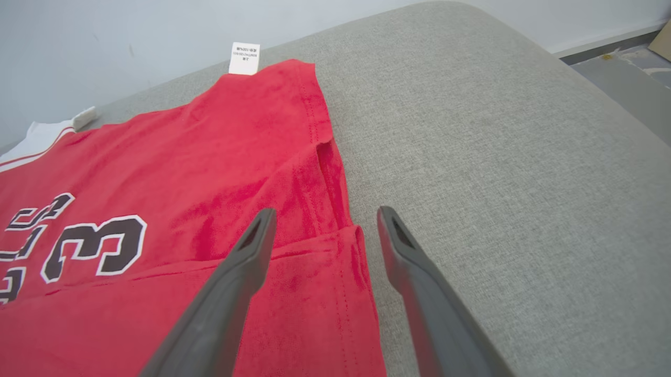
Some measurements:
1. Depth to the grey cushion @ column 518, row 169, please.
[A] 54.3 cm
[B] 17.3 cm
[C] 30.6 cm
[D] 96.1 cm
B
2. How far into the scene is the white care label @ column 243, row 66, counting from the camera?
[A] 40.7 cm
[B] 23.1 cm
B
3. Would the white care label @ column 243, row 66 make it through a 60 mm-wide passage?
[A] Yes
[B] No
A
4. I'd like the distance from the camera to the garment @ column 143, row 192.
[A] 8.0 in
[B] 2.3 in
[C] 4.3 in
A
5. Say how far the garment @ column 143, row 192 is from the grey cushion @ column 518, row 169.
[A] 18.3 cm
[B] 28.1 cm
B
